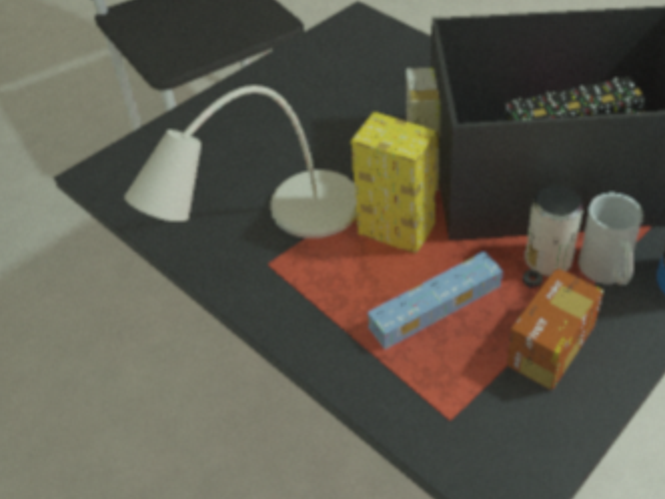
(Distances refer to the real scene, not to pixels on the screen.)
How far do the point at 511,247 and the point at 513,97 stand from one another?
28.4cm

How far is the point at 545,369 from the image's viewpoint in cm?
99.9

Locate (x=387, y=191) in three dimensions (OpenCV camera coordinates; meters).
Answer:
(0.076, -0.080, 1.120)

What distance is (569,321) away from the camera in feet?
3.247

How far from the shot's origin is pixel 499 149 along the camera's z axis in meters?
1.062

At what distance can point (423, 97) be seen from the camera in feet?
3.747

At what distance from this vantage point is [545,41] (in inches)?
48.43

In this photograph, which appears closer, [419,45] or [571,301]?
[571,301]

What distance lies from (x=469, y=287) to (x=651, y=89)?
51.5 centimetres

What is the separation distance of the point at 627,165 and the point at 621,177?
0.023 metres

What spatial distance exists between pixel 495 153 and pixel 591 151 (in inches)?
5.22

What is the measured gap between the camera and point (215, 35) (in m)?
2.140

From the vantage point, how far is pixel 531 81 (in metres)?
1.288

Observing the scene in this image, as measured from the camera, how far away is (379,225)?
1.182 m

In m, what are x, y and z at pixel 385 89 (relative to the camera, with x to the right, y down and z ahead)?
(0.095, -0.289, 1.453)

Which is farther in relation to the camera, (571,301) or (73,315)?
(73,315)
